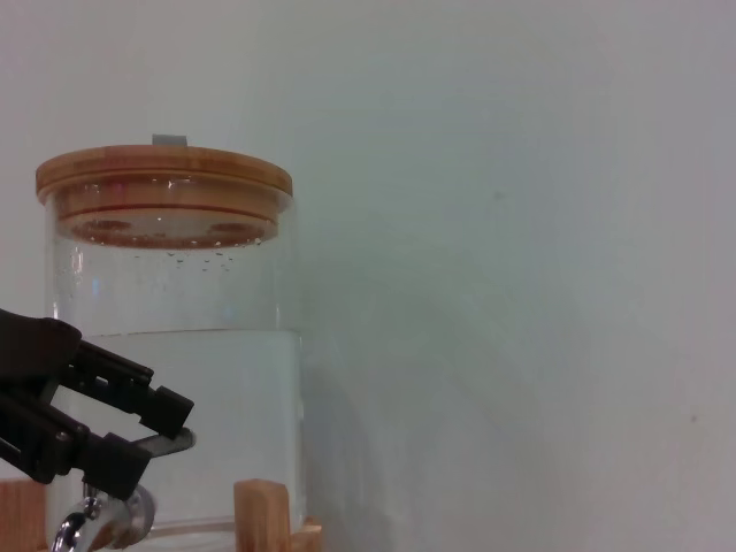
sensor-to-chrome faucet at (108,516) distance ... 13.3 in
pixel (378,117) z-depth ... 20.8 in
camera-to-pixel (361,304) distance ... 20.7 in
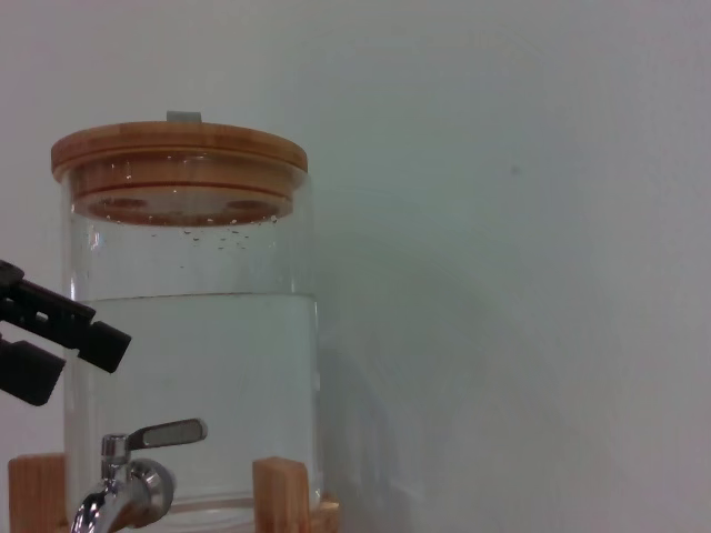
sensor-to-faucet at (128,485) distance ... 12.8 in
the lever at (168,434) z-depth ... 12.4 in
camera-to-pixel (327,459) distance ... 20.7 in
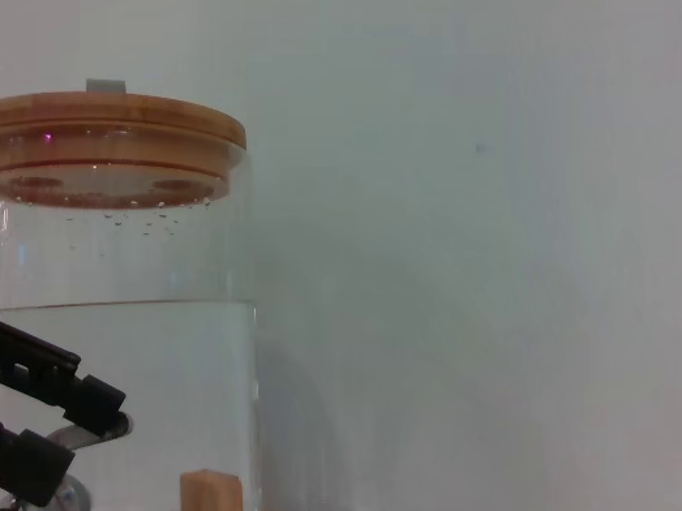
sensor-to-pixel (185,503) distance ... 14.4 in
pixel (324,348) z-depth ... 20.6 in
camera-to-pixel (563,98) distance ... 17.7 in
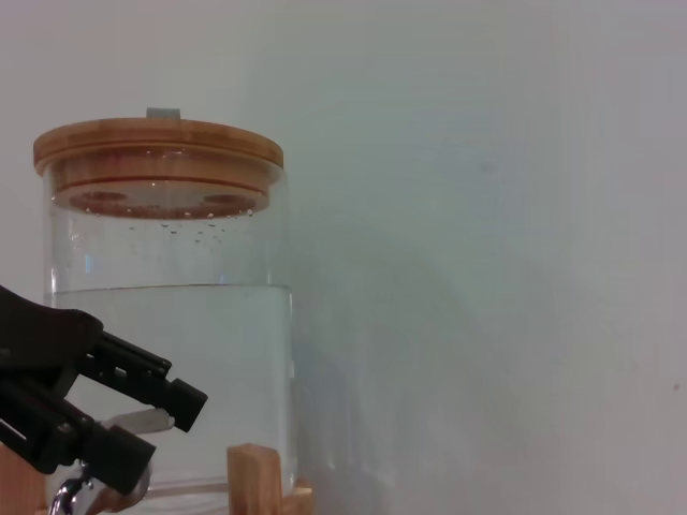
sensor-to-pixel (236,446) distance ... 14.0 in
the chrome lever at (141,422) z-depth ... 12.4 in
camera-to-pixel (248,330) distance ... 14.7 in
